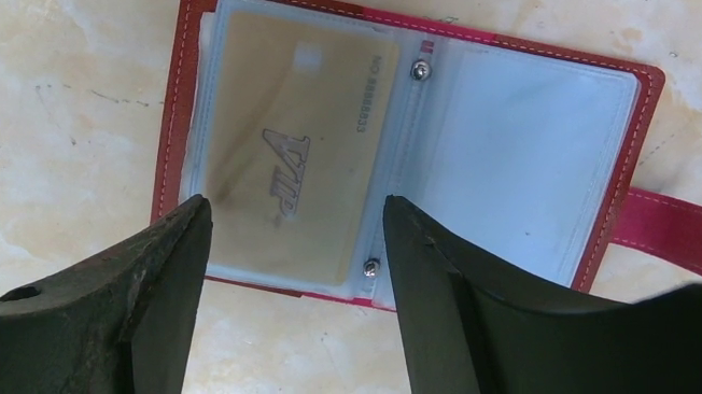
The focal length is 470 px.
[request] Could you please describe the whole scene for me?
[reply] An open red card holder with stitched edges and clear plastic sleeves lies on a pale, marbled surface. A gold-coloured card marked "VIP" sits in the sleeve on the left, and a red strap extends to the right. Two dark gripper fingers reach in from the bottom of the view.
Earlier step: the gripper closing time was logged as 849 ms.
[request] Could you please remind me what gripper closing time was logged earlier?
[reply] The logged gripper closing time was 849 ms.
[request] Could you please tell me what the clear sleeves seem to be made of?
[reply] The clear sleeves seem to be made of flexible transparent plastic.
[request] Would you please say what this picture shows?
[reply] The picture shows a gripper's dark fingers over an open red card holder with a gold-coloured VIP card inside, lying on a pale surface.
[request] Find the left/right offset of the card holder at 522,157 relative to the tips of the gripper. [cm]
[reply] From here, 7.6 centimetres to the right.
